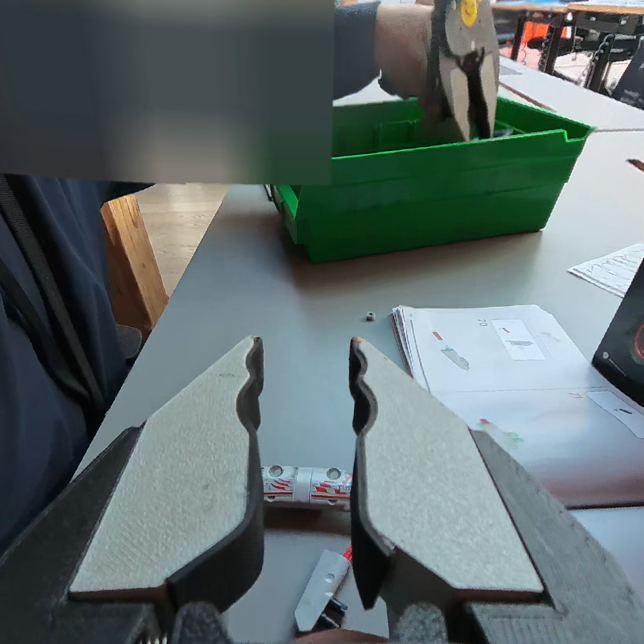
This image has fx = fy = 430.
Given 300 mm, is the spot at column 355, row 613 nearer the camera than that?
yes
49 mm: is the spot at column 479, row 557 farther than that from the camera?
yes
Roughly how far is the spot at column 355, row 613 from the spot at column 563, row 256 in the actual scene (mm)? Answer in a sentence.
As the crow flies, the spot at column 355, row 613 to the spot at column 563, row 256 is 406 mm.
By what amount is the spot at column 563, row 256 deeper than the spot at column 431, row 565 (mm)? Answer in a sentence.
Depth-wise, the spot at column 563, row 256 exceeds the spot at column 431, row 565 by 394 mm.
